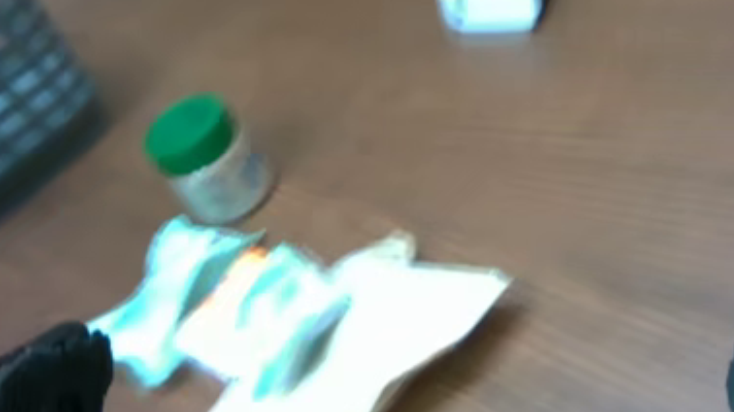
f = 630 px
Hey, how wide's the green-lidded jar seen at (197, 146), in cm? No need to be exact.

About 6 centimetres.

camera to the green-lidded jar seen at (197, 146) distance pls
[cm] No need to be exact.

About 44 centimetres.

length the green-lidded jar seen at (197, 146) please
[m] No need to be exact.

About 0.10 metres.

